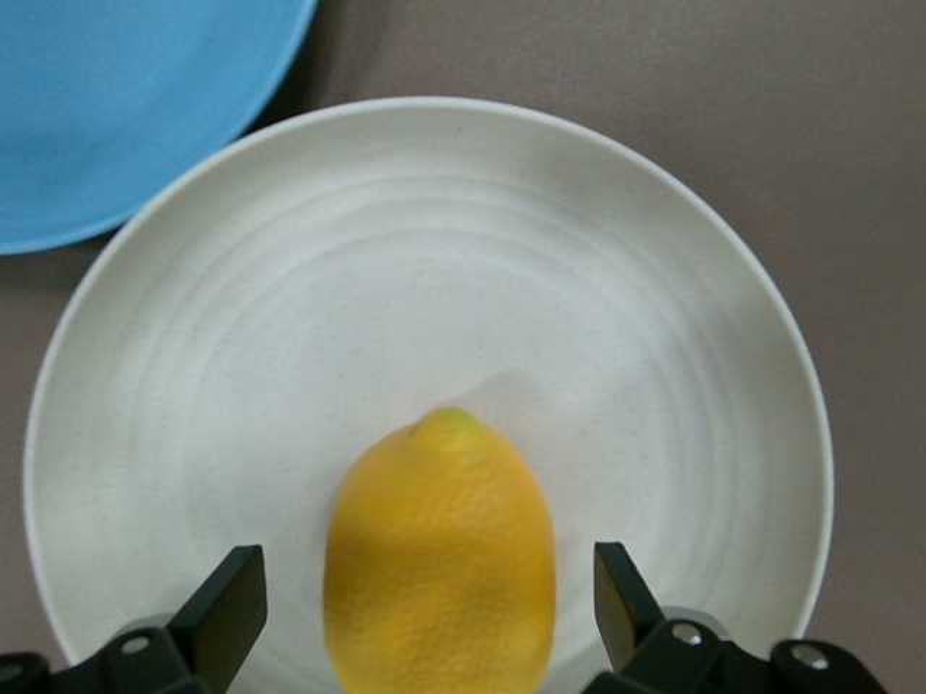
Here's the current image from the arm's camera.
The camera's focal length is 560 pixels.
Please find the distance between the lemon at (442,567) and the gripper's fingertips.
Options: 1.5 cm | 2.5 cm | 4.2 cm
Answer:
2.5 cm
